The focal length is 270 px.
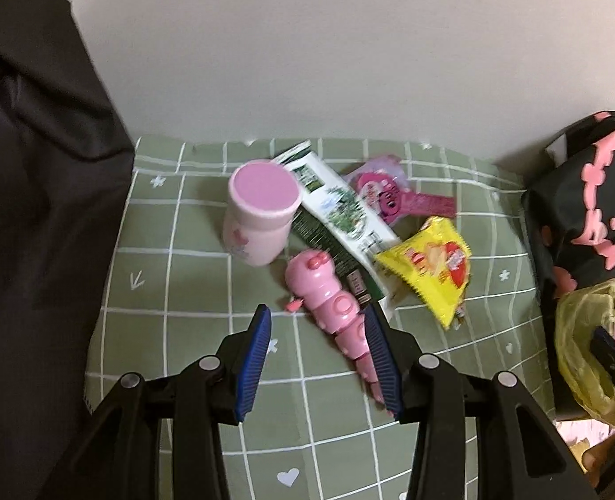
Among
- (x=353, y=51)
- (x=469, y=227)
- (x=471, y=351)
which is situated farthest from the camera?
(x=469, y=227)

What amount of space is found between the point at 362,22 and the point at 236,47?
3.93 inches

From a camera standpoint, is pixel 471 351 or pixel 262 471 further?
pixel 471 351

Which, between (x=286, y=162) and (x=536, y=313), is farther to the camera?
(x=536, y=313)

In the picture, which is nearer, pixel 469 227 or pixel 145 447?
pixel 145 447

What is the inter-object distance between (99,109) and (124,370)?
0.168 metres

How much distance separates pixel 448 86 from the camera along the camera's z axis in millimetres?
200

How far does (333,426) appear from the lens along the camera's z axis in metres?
0.164

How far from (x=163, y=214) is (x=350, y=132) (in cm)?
19.1

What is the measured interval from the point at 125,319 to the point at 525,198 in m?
0.404

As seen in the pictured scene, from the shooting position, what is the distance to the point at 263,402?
16.0cm

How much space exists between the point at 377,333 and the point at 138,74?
25.7 cm

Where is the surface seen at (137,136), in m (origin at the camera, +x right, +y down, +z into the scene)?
(-0.172, -0.113, 0.218)

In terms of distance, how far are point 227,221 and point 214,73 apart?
128 mm

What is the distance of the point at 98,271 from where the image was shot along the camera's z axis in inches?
6.05

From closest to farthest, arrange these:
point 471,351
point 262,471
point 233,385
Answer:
1. point 233,385
2. point 262,471
3. point 471,351

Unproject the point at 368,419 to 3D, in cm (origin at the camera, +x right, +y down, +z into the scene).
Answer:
(4.5, 12.7, 17.3)

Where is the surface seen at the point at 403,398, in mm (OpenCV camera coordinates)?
(27, 43, 66)

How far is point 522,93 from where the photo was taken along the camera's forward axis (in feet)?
0.624

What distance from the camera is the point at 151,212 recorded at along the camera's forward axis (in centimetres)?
20.2

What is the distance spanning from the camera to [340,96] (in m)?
0.216

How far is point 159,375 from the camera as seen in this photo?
0.483ft

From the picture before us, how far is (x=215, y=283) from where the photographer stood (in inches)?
7.57
